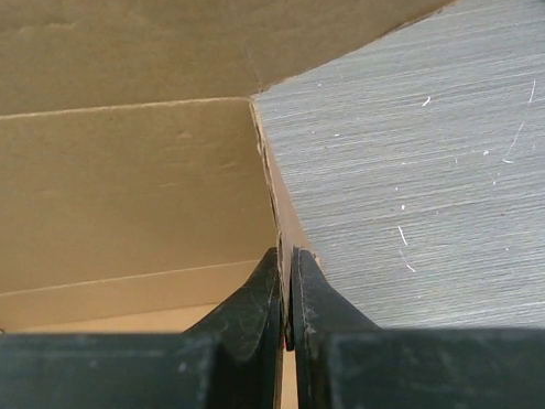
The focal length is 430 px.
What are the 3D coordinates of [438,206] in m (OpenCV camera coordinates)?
(0.131, 0.002, 0.334)

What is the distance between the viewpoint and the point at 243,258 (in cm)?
24.8

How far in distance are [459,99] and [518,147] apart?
67 mm

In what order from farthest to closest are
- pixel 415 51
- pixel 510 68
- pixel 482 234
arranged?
1. pixel 415 51
2. pixel 510 68
3. pixel 482 234

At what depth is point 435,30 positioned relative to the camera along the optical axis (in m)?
0.427

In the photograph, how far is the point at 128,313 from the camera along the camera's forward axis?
0.324m

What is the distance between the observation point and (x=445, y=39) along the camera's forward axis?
16.50 inches

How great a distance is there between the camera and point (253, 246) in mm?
235

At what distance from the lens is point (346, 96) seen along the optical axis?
0.405 metres

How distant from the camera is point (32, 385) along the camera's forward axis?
3.3 cm

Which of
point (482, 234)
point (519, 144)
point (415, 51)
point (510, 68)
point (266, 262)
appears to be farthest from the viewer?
point (415, 51)

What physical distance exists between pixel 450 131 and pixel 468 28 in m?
0.133

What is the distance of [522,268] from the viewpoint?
300 mm

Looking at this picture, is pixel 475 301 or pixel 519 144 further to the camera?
pixel 519 144

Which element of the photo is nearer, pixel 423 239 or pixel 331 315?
pixel 331 315

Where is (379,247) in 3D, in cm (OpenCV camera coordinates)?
(8.2, 3.3, 32.7)

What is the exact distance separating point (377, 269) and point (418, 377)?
0.297 meters

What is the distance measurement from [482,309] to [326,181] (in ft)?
0.504

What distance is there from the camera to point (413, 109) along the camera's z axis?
38.4cm

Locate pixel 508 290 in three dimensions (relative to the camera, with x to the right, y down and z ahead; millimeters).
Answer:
(166, 60, 295)

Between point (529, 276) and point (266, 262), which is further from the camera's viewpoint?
point (529, 276)

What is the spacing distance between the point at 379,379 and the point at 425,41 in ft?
1.479

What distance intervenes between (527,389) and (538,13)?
0.501 meters
